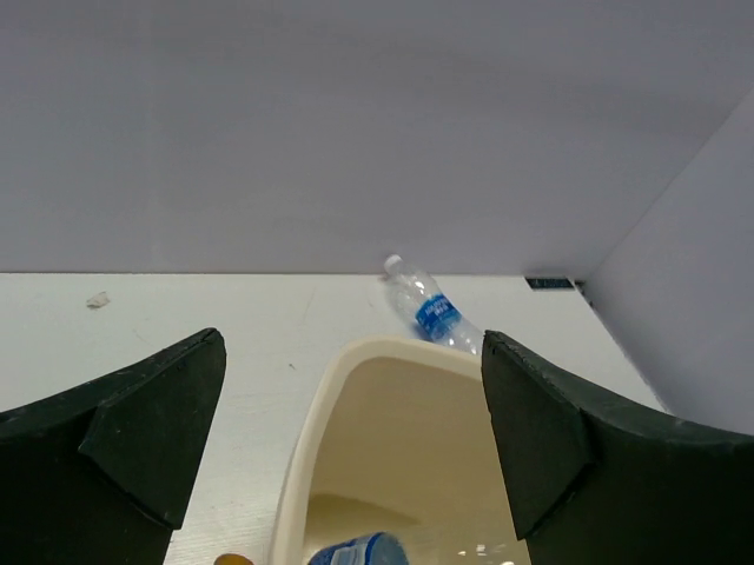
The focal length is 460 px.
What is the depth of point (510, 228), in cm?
78.4
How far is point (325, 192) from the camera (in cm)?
63.1
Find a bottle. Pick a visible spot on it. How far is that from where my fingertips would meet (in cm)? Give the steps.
Where the fingertips would meet: pixel (351, 339), depth ≈ 14.9 cm
Bottle: pixel (415, 294), depth ≈ 70.9 cm
Forward = object depth - fingertip depth = 70.9 - 14.9 = 56.0 cm
Right of the fingertips ≈ 7.8 cm
Down from the fingertips ≈ -0.5 cm
Total distance = √(forward² + right² + down²) = √(56.0² + 7.8² + (-0.5)²) = 56.5 cm
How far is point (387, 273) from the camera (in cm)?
78.1
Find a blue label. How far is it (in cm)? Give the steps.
Pixel: (438, 314)
Edges: (423, 329), (451, 304)
Size in pixels = √((451 - 423)² + (329 - 304)²) = 38 px
Real size ≈ 5.5 cm
Depth = focal length · real size / size in pixels = 460 · 5.5 / 38 = 66.6 cm
